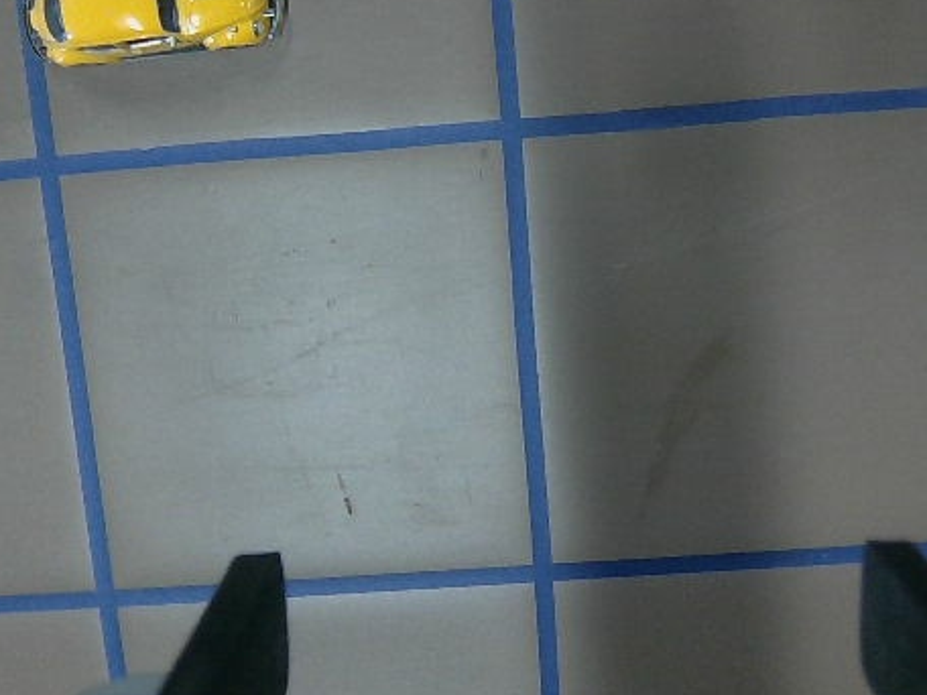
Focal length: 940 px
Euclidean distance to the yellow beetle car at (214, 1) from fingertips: 14.2 inches
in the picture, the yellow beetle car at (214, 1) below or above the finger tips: above
